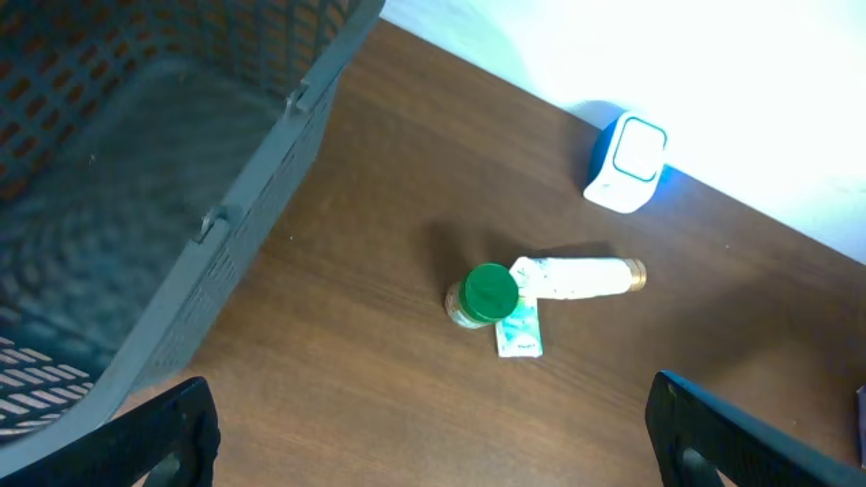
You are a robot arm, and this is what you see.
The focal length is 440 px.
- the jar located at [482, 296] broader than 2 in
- Yes
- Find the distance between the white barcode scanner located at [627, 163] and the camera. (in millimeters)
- Close to 638 mm.
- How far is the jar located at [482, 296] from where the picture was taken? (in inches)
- Around 19.7 in.
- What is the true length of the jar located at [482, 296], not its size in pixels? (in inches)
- 3.7 in, roughly.
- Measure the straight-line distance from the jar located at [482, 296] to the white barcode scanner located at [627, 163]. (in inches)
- Roughly 12.6 in in a straight line.
